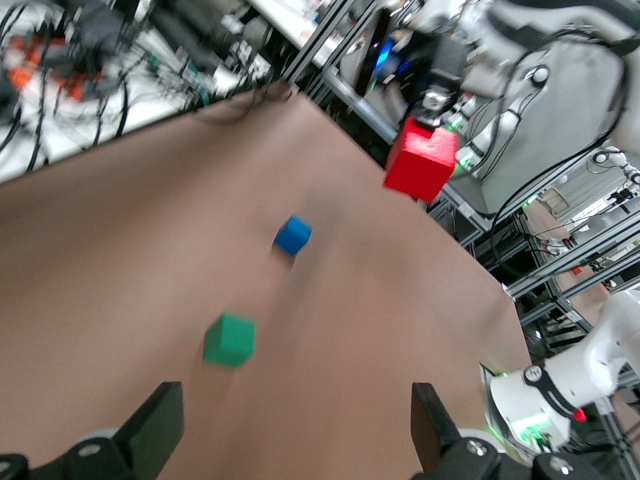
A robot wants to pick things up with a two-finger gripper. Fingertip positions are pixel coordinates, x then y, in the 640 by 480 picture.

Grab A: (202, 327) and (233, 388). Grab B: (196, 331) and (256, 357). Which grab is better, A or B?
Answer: B

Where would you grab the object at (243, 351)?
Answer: [[207, 317], [250, 366]]

